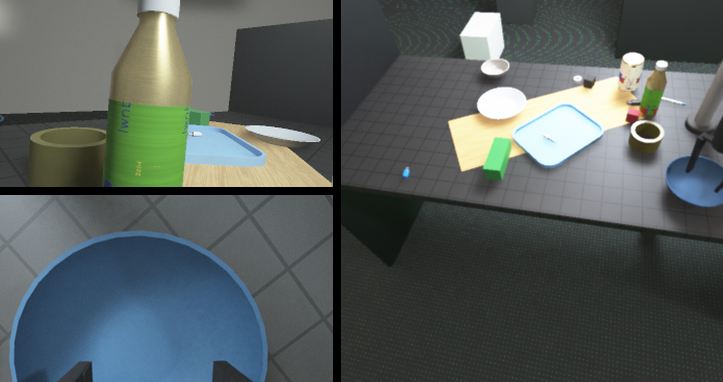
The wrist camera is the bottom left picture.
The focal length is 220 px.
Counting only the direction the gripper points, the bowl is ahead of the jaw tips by 50 millimeters.
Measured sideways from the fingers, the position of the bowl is 10 millimeters to the left.
